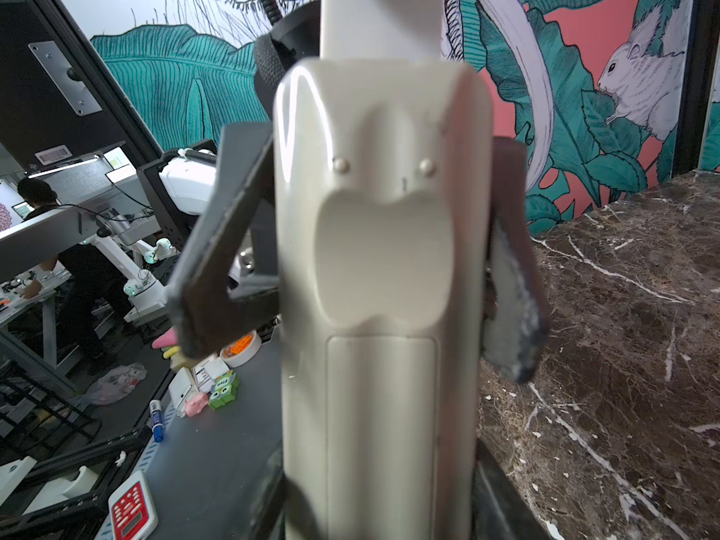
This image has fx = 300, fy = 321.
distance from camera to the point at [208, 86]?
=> Estimated at 0.557 m.
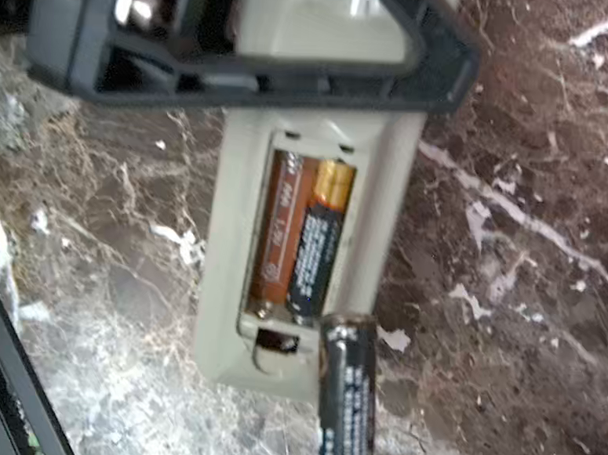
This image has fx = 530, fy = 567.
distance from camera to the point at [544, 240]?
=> Estimated at 0.238 m.
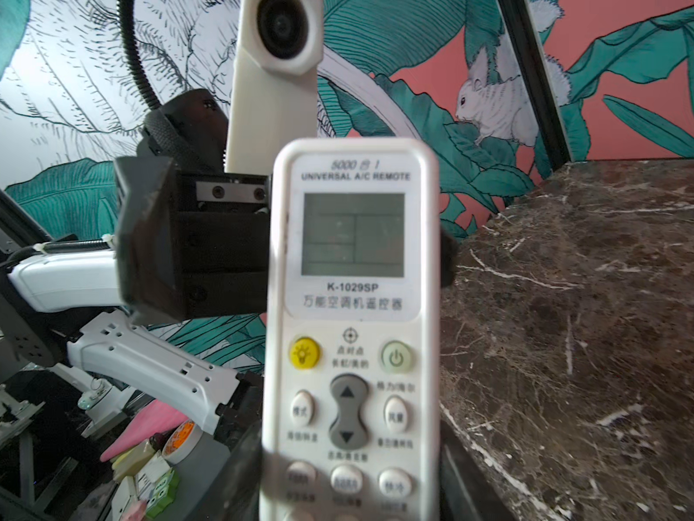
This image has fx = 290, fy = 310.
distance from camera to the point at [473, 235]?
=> Estimated at 0.647 m.
